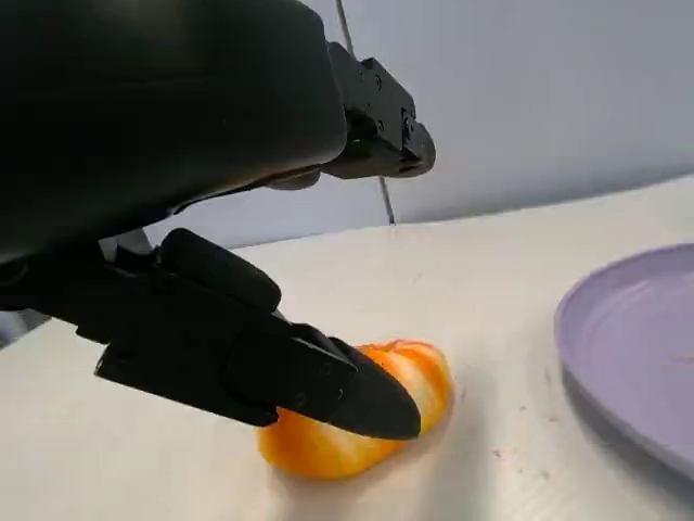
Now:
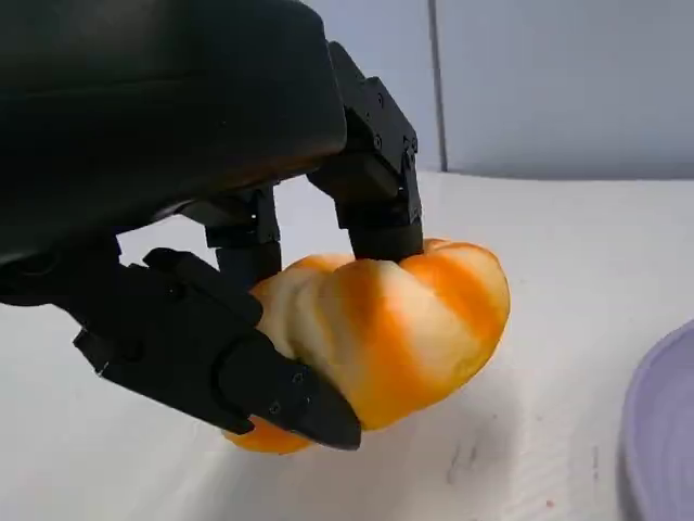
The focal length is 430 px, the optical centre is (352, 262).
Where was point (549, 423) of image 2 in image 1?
[510, 361]
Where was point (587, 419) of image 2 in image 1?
[535, 353]
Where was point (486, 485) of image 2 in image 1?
[476, 405]
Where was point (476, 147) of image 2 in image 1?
[416, 200]
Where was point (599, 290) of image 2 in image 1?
[528, 279]
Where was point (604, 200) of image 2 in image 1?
[521, 223]
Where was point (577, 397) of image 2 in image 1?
[526, 343]
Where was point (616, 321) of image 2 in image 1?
[544, 294]
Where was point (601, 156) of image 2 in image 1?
[512, 193]
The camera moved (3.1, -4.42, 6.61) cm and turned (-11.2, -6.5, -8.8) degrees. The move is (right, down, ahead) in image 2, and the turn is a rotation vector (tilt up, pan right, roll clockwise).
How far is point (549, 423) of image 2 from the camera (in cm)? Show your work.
Match in image 1: (510, 361)
Lens distortion: small
Without the rotation = (510, 361) rotated by (11.2, 6.5, 8.8) degrees = (551, 305)
Shift in y = 305 − 423 = -118 px
Pixels from centre = 305 − 262 = 43 px
Depth = (focal length × move down − pixels from centre × move ahead) ÷ shift = (430 × (-4.42) − 43 × 6.61) ÷ (-118) = (-1900.6 − 284.23) ÷ (-118) = -2184.83 ÷ (-118) = 18.5 cm
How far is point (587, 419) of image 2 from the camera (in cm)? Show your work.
Match in image 1: (535, 353)
Lens distortion: small
Without the rotation = (535, 353) rotated by (11.2, 6.5, 8.8) degrees = (579, 302)
Shift in y = 302 − 419 = -117 px
Pixels from centre = 302 − 262 = 40 px
Depth = (focal length × move down − pixels from centre × move ahead) ÷ shift = (430 × (-4.42) − 40 × 6.61) ÷ (-117) = (-1900.6 − 264.4) ÷ (-117) = -2165 ÷ (-117) = 18.5 cm
